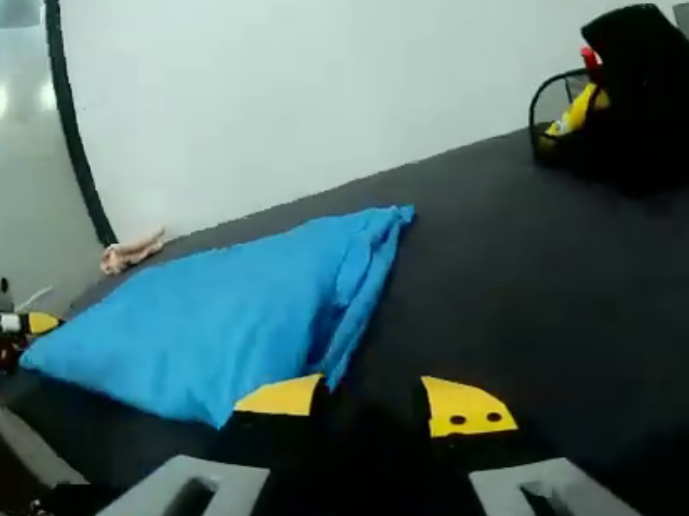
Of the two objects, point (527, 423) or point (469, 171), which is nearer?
point (527, 423)

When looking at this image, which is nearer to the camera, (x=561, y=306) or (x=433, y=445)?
(x=433, y=445)

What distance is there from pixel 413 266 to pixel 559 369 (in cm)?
14.5

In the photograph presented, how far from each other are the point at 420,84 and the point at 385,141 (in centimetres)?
13.7

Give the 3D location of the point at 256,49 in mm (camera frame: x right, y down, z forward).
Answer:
(-206, -456, 669)

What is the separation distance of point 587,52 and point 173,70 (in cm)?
90.7

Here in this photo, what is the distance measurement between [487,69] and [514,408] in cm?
64.3

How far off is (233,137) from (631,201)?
2.625 feet

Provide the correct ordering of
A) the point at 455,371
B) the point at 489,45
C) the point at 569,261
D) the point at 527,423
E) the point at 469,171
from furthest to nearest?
the point at 489,45 → the point at 469,171 → the point at 569,261 → the point at 455,371 → the point at 527,423

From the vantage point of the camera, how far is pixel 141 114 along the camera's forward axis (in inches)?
32.92

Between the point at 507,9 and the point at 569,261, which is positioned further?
the point at 507,9

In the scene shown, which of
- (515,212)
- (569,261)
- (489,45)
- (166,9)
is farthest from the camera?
(166,9)

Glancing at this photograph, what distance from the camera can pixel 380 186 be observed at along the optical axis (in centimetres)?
57.1

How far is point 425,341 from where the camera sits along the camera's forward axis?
16.5cm

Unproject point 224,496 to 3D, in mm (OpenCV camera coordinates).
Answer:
(-23, 45, 52)

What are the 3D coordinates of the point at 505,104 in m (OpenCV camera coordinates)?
(0.306, -0.290, 0.576)

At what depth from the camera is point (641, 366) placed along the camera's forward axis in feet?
0.287

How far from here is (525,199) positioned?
0.905 ft

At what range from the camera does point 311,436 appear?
7.6 cm

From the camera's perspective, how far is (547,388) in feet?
0.347

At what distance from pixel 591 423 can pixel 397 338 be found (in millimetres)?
107

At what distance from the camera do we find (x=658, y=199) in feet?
0.557

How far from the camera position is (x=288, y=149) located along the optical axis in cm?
75.5
